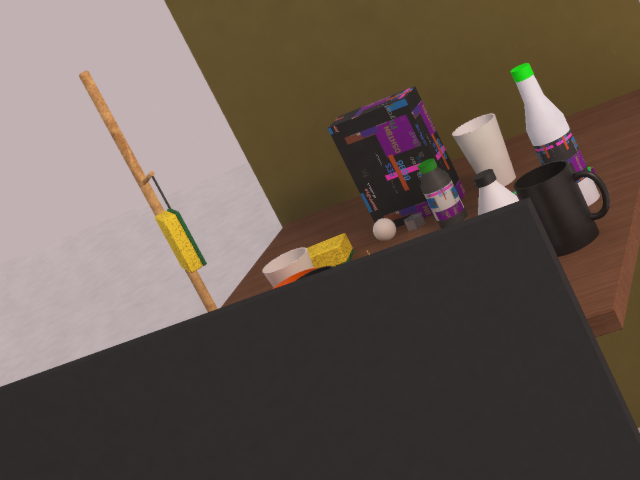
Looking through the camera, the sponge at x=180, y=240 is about 1.9 m away.
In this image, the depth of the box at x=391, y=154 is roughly 2.4 m.
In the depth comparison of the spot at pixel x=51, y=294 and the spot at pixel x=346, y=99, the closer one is the spot at pixel x=346, y=99.
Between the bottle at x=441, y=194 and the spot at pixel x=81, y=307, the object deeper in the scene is the spot at pixel x=81, y=307.
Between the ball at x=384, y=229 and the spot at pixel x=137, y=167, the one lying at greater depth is the ball at x=384, y=229.
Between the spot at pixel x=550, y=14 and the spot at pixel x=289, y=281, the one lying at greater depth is the spot at pixel x=550, y=14.
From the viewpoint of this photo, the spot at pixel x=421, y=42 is 2.6 m away.
